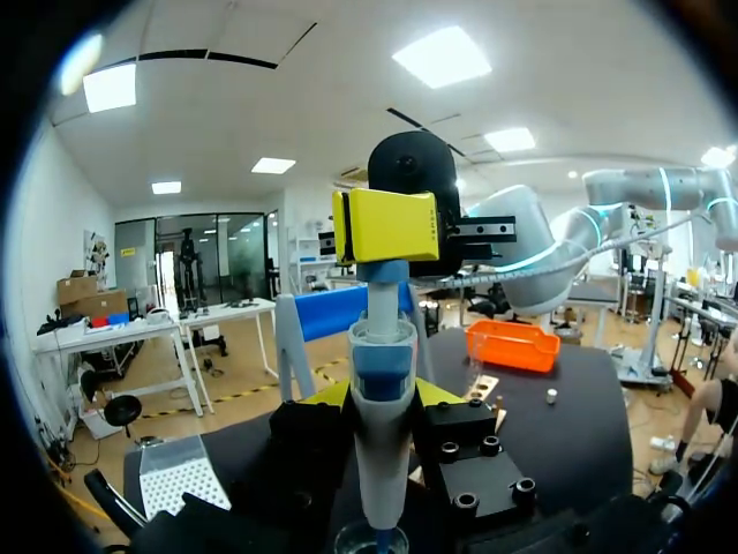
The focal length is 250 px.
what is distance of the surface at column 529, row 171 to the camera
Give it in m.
3.40 m.

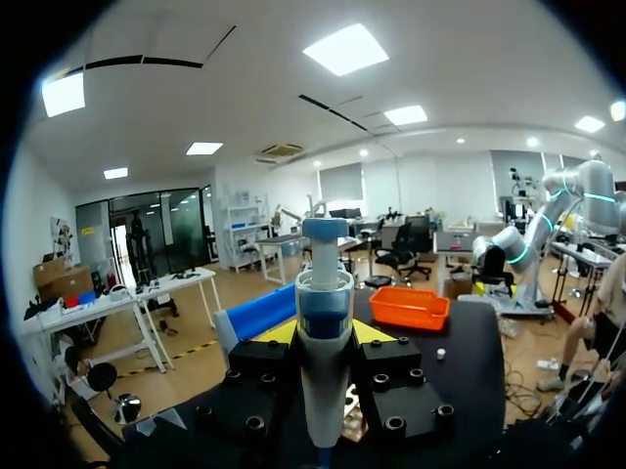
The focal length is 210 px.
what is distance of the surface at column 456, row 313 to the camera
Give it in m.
0.67 m.

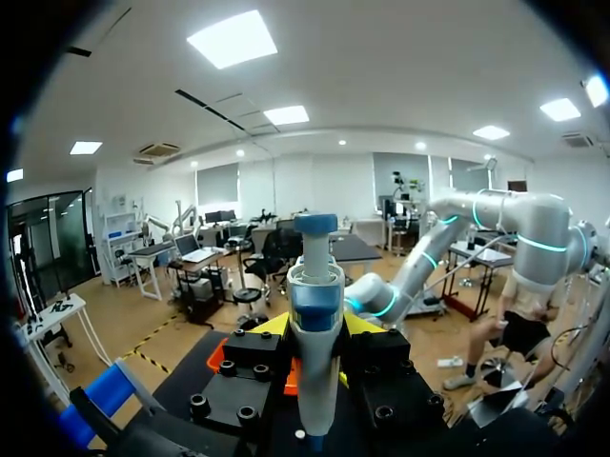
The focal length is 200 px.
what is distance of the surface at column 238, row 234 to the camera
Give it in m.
5.04 m.

